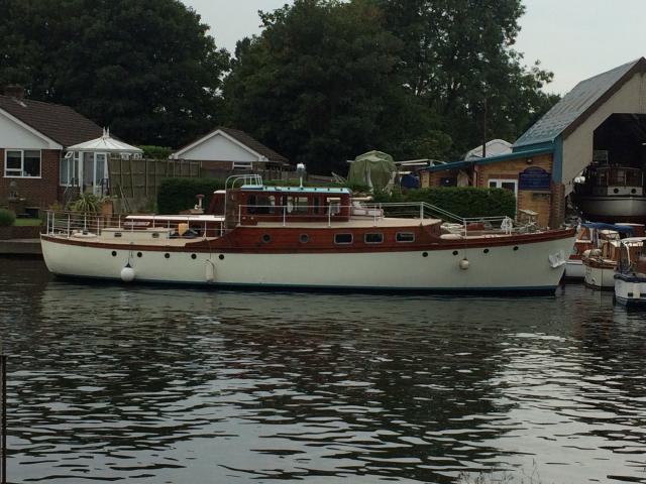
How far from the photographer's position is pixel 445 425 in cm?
1844

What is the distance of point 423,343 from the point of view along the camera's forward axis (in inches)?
1093

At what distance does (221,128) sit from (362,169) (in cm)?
1659

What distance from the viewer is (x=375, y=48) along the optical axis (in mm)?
79250

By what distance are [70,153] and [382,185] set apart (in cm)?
1707

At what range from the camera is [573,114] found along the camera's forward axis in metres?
53.3

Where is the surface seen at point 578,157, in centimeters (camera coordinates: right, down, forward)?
(1202, -396, 5206)

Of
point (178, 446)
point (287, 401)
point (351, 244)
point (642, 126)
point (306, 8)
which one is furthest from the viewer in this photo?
point (306, 8)

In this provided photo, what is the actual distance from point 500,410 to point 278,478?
19.5ft

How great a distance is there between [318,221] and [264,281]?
9.43ft

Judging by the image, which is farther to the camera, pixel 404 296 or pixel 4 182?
pixel 4 182

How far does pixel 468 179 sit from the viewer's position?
5688 cm

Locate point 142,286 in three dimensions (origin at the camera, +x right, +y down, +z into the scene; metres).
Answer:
(-6.54, 1.63, 40.25)

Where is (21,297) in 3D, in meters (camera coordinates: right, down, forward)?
(-9.63, 1.79, 35.44)

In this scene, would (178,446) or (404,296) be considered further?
(404,296)

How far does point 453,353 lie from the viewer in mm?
26297

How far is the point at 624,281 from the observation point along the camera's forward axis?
36.5m

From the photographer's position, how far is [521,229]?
39562 mm

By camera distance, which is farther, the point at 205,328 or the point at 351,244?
the point at 351,244

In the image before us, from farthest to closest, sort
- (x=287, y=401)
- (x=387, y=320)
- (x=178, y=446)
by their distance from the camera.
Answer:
(x=387, y=320), (x=287, y=401), (x=178, y=446)

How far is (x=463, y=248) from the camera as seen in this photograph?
1515 inches

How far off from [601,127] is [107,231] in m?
33.4

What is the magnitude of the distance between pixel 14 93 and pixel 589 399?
54.6 meters
